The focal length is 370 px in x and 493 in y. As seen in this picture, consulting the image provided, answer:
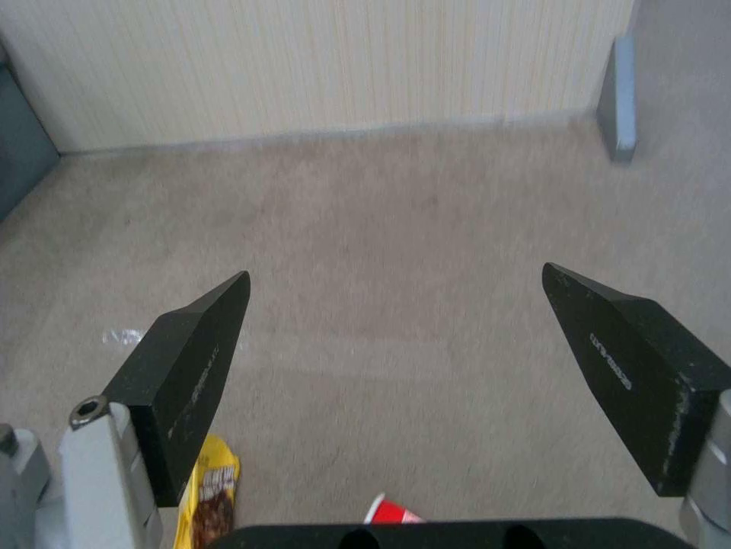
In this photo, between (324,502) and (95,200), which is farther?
(95,200)

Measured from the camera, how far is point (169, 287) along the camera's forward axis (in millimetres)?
599

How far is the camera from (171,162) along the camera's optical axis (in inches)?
31.96

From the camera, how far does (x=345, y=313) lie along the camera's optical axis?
523mm

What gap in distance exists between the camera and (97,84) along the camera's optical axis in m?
0.778

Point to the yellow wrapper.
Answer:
[209,496]

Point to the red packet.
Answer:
[387,510]

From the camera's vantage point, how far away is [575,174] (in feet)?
2.039

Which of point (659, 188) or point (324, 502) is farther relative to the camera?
point (659, 188)

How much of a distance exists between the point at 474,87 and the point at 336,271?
401mm

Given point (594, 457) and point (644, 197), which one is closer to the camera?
point (594, 457)

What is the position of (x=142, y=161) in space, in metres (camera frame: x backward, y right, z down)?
(-0.829, -0.508, -0.195)

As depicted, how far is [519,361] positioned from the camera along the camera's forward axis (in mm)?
448

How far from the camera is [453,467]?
1.277 feet

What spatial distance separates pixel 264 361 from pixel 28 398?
1.113 feet

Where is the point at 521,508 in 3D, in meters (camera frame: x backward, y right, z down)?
(-0.361, 0.150, 0.169)

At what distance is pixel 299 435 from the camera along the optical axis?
430mm

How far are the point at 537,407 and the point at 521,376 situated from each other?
32 mm

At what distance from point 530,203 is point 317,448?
43.2 centimetres
